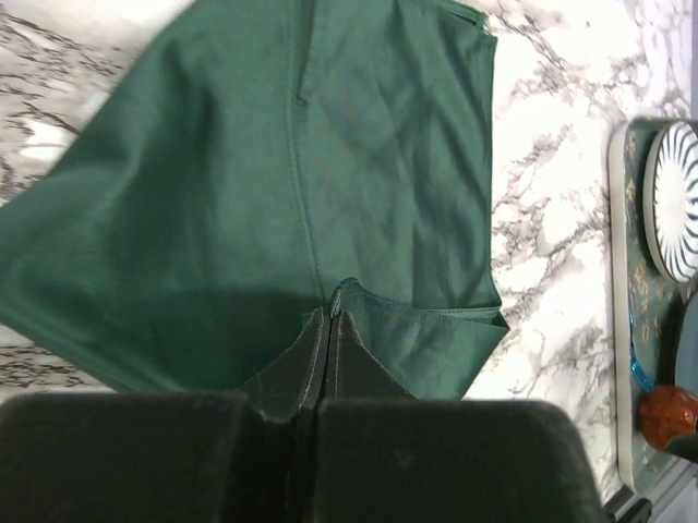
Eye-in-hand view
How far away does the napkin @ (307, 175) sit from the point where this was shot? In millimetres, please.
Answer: 229 mm
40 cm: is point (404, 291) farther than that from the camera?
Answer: no
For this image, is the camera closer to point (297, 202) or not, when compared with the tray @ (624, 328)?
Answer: yes
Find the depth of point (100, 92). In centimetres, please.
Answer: 17.3 cm
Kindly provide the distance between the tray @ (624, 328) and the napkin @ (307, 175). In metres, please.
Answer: 0.424 m
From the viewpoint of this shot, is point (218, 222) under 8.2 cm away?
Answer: no
